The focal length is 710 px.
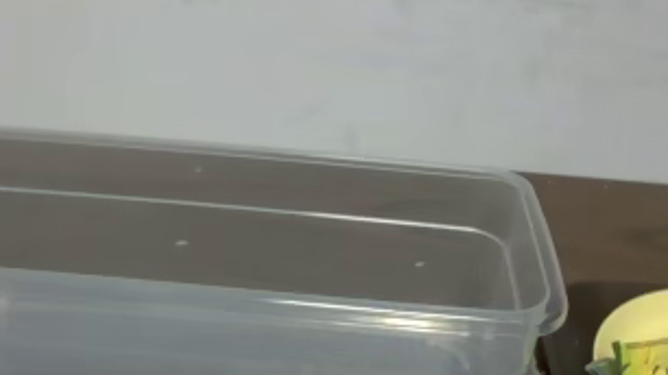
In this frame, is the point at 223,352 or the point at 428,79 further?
the point at 428,79

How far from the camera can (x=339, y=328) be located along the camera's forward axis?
25.0cm

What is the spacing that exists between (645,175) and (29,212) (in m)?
0.477

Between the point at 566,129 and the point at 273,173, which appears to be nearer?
the point at 273,173

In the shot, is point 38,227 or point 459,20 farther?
point 459,20

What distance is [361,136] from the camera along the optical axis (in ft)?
2.029

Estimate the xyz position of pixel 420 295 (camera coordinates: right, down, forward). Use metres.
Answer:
(0.048, 0.060, 0.390)

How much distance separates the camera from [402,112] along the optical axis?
23.80 inches

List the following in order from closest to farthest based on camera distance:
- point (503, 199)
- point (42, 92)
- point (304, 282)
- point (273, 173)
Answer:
point (503, 199), point (273, 173), point (304, 282), point (42, 92)

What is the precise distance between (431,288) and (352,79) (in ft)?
0.852

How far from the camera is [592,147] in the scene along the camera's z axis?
59.4 cm

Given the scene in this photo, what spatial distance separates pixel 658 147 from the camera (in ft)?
1.925

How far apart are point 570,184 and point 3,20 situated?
49.3 cm

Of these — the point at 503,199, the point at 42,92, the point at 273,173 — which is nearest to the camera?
the point at 503,199

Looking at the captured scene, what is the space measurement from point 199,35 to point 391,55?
0.158 metres

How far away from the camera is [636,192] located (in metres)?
0.578

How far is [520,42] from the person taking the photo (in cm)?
56.9

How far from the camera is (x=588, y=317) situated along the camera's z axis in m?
0.410

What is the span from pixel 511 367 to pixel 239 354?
0.102m

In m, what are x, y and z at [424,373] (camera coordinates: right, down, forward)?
(0.034, 0.070, 0.260)

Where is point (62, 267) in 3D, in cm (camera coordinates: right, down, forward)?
(-15.7, 4.7, 41.7)

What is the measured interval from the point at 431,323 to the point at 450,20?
1.232 feet

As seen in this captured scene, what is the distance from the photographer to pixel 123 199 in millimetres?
394
